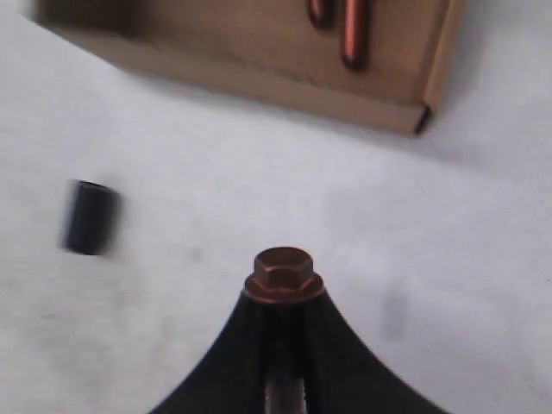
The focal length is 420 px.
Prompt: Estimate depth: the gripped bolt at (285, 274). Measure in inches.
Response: The depth of the gripped bolt at (285, 274) is 3.8in.

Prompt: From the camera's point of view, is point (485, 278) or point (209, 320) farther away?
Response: Comparing point (209, 320) with point (485, 278), the object at greater depth is point (209, 320).

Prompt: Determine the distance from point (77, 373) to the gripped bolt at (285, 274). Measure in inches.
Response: Between point (77, 373) and the gripped bolt at (285, 274), the distance is 9.8in.

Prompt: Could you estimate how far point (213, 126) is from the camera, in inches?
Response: Along the camera's viewing axis, point (213, 126) is 10.4in out.

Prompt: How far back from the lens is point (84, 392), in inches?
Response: In this image, the depth of point (84, 392) is roughly 10.9in.

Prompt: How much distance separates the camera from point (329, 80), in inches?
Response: Point (329, 80) is at a depth of 9.8in.

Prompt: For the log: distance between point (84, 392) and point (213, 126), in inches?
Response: A straight line from point (84, 392) to point (213, 126) would be 7.5in long.

